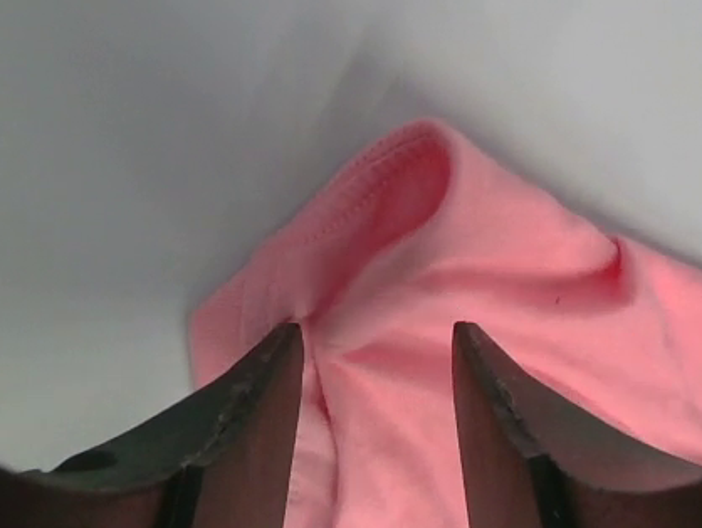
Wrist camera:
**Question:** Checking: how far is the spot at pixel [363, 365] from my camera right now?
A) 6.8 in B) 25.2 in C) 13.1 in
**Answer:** A) 6.8 in

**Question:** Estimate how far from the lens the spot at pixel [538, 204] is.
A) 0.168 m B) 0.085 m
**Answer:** A) 0.168 m

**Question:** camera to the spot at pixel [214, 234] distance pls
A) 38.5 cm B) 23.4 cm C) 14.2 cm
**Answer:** C) 14.2 cm

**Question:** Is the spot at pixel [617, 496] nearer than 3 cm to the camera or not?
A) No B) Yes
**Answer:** A) No

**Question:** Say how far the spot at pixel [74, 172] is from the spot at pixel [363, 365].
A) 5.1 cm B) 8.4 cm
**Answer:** B) 8.4 cm

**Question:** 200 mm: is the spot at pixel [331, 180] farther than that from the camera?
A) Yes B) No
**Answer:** B) No

